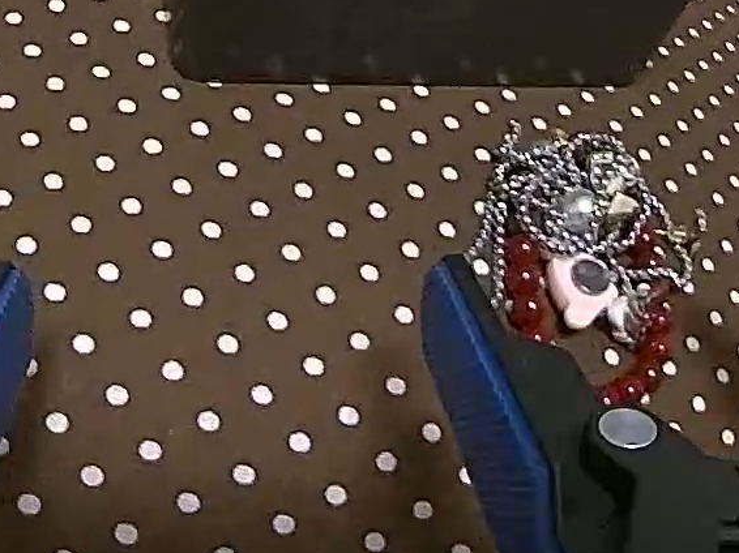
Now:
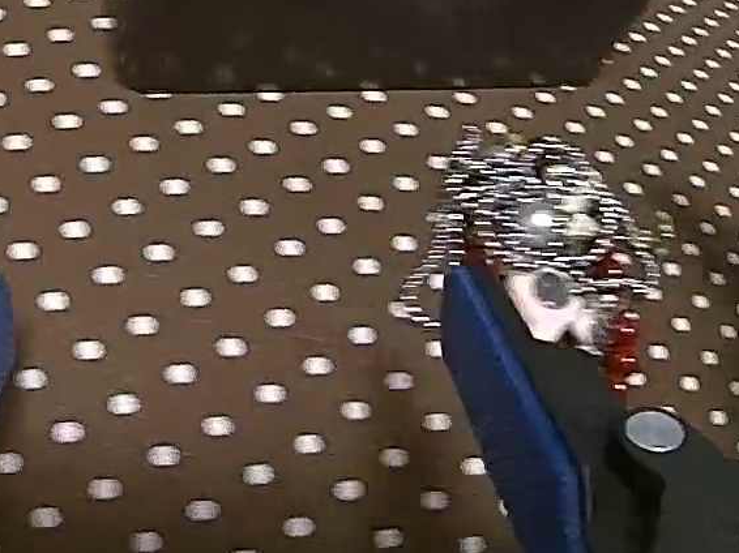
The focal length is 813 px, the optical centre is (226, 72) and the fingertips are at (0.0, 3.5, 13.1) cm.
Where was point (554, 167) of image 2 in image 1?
[598, 155]
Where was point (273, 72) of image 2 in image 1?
[326, 64]
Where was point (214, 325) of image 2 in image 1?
[256, 302]
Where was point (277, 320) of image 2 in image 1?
[320, 297]
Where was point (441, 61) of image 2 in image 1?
[487, 59]
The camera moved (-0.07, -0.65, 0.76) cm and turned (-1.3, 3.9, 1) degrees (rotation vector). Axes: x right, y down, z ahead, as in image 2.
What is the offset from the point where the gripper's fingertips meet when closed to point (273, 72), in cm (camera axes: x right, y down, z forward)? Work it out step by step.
Match in image 1: (326, 64)
Lens distortion: small
Corrected for the turn = (326, 64) rotated by (1.3, -3.9, -1) degrees = (270, 44)
Shift in y = 44 - 72 = -28 px
Pixels from centre = 44 - 72 = -28 px
Depth = (focal length · move down - pixels from centre · move ahead) / shift = (813 · (-0.65) - (-28) · 0.76) / (-28) = (-528.45 - (-21.28)) / (-28) = -507.17 / (-28) = 18.1 cm
Right of the camera = (x - centre x) · depth / focal length = (273 - 226) · 18.1 / 813 = 1.0 cm
Down from the camera = (y - centre y) · depth / focal length = (72 - 72) · 18.1 / 813 = 0.0 cm
From the fingertips = (right, down, depth) - fingertips = (1.0, 0.0, 18.1) - (0.0, 3.5, 13.1) = (1.0, -3.5, 5.0) cm
Would the fingertips close on that exact spot? no
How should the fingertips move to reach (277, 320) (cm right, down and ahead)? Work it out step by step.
Match in image 1: (320, 297)
Lens distortion: small
Corrected for the turn = (320, 297) rotated by (1.3, -3.9, -1) degrees = (268, 275)
Shift in y = 275 - 320 = -45 px
Pixels from centre = 275 - 72 = 203 px
Depth = (focal length · move down - pixels from centre · move ahead) / shift = (813 · (-0.65) - 203 · 0.76) / (-45) = (-528.45 - 154.28) / (-45) = -682.73 / (-45) = 15.2 cm
Right of the camera ≈ 1.0 cm
Down from the camera ≈ 4.8 cm
From the fingertips = (right, down, depth) - fingertips = (1.0, 4.8, 15.2) - (0.0, 3.5, 13.1) = (1.0, 1.3, 2.1) cm
Would the fingertips close on that exact spot? no
